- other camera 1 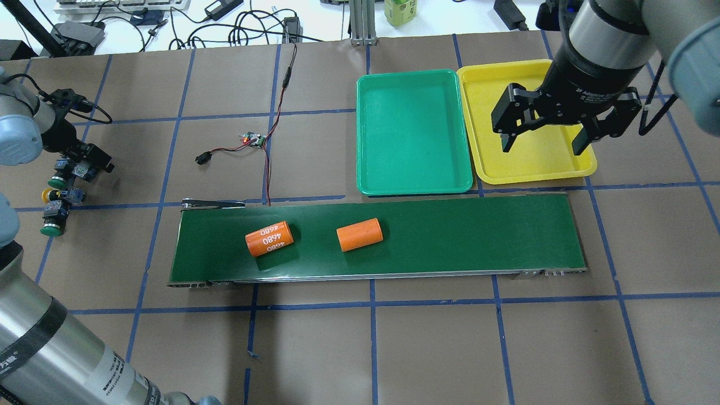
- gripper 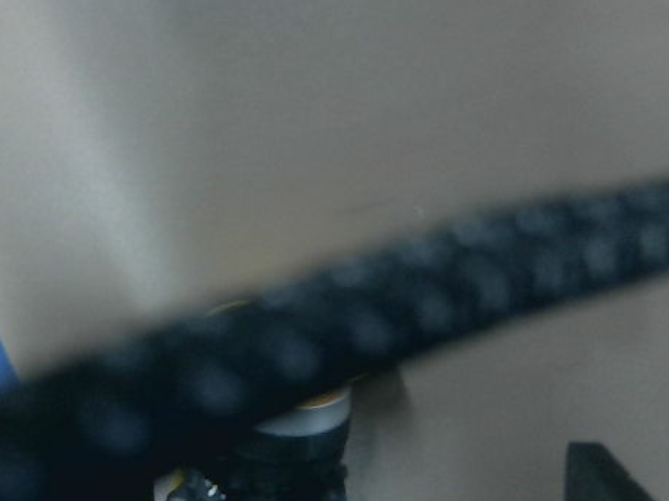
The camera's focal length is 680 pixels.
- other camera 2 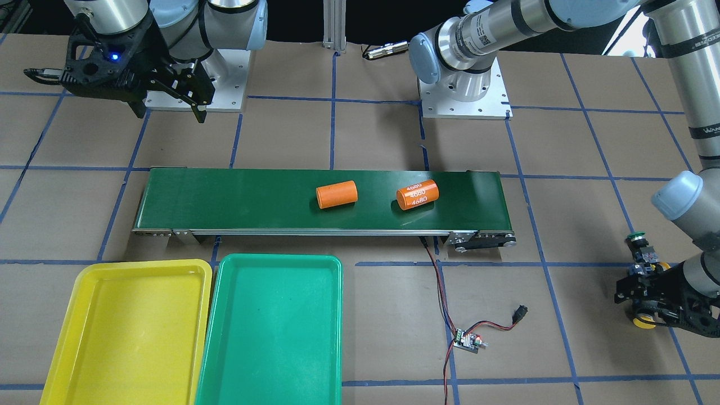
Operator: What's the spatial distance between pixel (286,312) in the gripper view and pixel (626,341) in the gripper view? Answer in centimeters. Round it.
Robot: About 8 cm.
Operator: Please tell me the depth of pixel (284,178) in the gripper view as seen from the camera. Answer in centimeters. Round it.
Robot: About 16 cm.
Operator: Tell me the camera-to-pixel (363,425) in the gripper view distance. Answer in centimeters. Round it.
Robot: About 17 cm.
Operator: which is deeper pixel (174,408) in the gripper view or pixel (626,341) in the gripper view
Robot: Pixel (626,341) in the gripper view.
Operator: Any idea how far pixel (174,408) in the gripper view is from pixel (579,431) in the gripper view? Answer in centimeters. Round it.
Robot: About 10 cm.
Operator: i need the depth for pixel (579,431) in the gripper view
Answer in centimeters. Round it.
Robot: About 17 cm.
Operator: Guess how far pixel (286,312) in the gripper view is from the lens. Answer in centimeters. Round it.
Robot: About 16 cm.
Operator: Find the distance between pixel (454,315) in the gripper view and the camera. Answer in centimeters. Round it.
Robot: About 16 cm.
